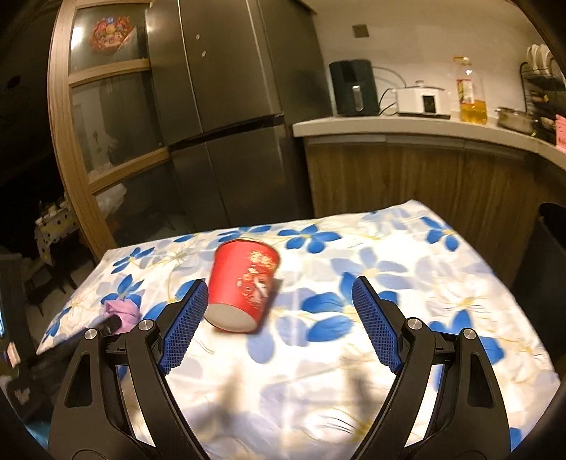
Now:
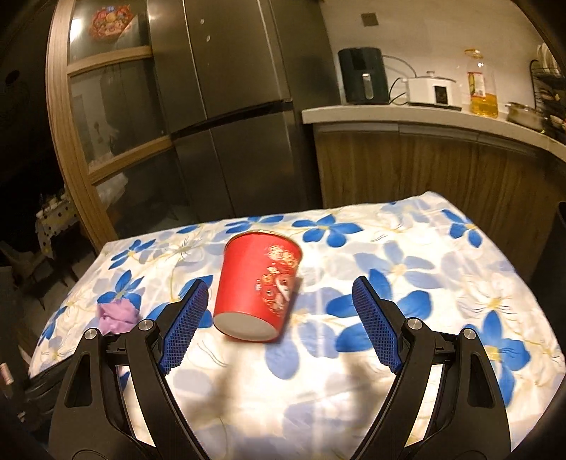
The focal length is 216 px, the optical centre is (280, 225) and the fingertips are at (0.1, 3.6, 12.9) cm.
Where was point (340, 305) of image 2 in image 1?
[313, 302]
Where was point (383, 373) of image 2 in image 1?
[348, 361]
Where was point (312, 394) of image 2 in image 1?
[284, 376]
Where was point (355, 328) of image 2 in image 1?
[326, 322]
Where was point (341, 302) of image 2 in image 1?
[315, 300]
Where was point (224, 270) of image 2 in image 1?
[213, 272]
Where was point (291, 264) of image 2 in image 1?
[268, 266]
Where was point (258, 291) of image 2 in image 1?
[239, 288]
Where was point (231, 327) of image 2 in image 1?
[218, 319]
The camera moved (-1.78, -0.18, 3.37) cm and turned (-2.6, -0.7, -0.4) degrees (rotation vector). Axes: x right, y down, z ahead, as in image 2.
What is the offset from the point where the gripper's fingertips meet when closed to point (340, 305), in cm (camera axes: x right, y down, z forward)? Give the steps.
Same point in image 1: (313, 302)
Lens distortion: too large to triangulate
Depth ≈ 18.2 cm
Right of the camera ≈ 5.4 cm
Down from the camera ≈ 7.3 cm
From the fingertips = (right, down, depth) - fingertips = (5.4, 7.3, 18.2) - (0.1, 3.6, 12.9) = (5.3, 3.7, 5.3) cm
If I closed now, would that point be between the fingertips? no
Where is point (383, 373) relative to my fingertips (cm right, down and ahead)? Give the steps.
Same point in image 1: (348, 361)
Lens distortion: too large to triangulate
Depth ≈ 11.5 cm
Right of the camera ≈ 7.4 cm
Down from the camera ≈ 10.6 cm
From the fingertips = (right, down, depth) - fingertips = (7.4, 10.6, 11.5) - (0.1, 3.6, 12.9) = (7.3, 7.0, -1.4) cm
If I closed now, would that point be between the fingertips? no
